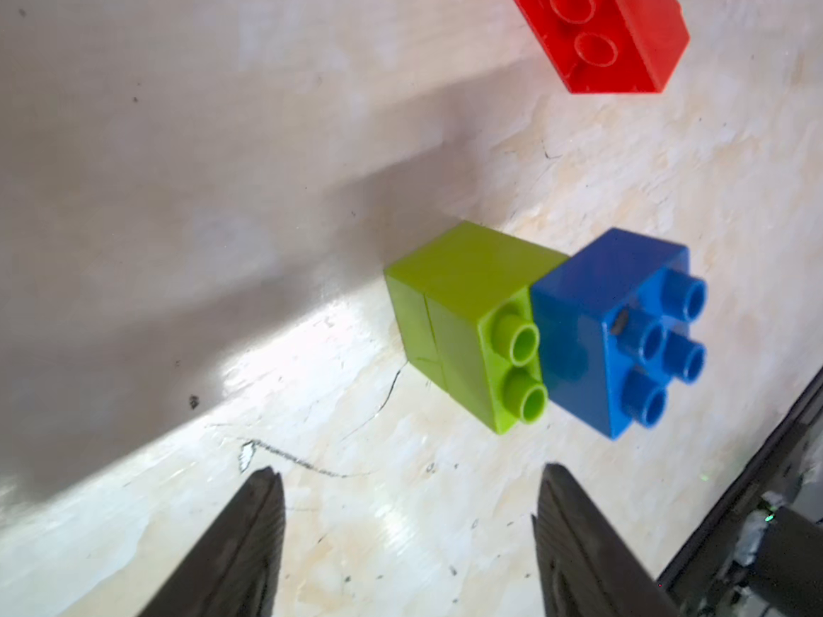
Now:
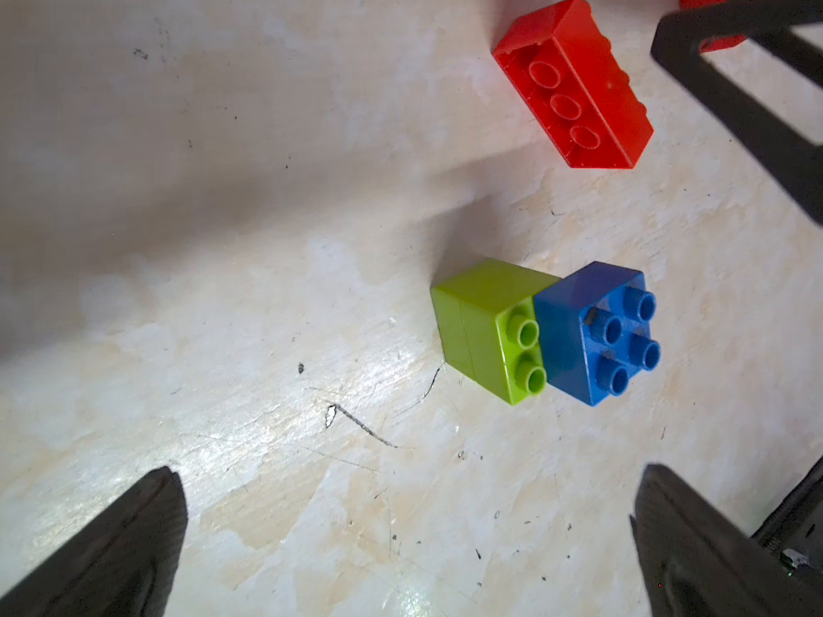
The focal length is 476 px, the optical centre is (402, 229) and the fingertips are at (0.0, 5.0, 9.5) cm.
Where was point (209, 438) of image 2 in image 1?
[51, 523]
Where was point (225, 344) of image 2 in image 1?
[57, 387]
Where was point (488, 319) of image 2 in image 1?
[467, 326]
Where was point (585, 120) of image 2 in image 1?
[598, 24]
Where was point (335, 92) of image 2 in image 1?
out of view
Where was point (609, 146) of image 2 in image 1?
[631, 61]
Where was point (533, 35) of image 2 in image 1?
out of view
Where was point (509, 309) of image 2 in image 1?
[497, 308]
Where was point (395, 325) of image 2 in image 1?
[336, 323]
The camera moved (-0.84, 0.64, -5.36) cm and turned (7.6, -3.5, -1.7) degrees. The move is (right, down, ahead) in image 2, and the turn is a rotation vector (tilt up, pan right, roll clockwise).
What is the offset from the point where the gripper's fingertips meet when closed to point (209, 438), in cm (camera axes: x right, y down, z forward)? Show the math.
In image 1: (51, 523)
Lens distortion: small
Corrected for the turn = (51, 523) rotated by (-7.6, 3.5, 1.7) degrees = (54, 591)
Disparity in x = 54 - 209 = -155 px
Pixels from centre = 54 - 402 = -348 px
Depth = (focal length * move right - pixels from centre * move ahead) / disparity = (476 * (-0.84) - (-348) * (-5.36)) / (-155) = (-399.84 - 1865.28) / (-155) = -2265.12 / (-155) = 14.6 cm
Right of the camera: about -5.9 cm
Down from the camera: about 6.0 cm
Offset = (right, down, depth) - fingertips = (-5.9, 6.0, 14.6) - (0.0, 5.0, 9.5) = (-5.9, 1.0, 5.1) cm
Would closing now pinch that exact spot? no
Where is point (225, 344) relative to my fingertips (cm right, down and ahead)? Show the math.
In image 1: (57, 387)
Lens distortion: small
Corrected for the turn = (57, 387) rotated by (-7.6, 3.5, 1.7) degrees = (78, 442)
Disparity in x = 78 - 225 = -147 px
Pixels from centre = 78 - 402 = -324 px
Depth = (focal length * move right - pixels from centre * move ahead) / disparity = (476 * (-0.84) - (-324) * (-5.36)) / (-147) = (-399.84 - 1736.64) / (-147) = -2136.48 / (-147) = 14.5 cm
Right of the camera: about -5.4 cm
Down from the camera: about 3.3 cm
Offset = (right, down, depth) - fingertips = (-5.4, 3.3, 14.5) - (0.0, 5.0, 9.5) = (-5.4, -1.7, 5.0) cm
Would closing now pinch that exact spot? no
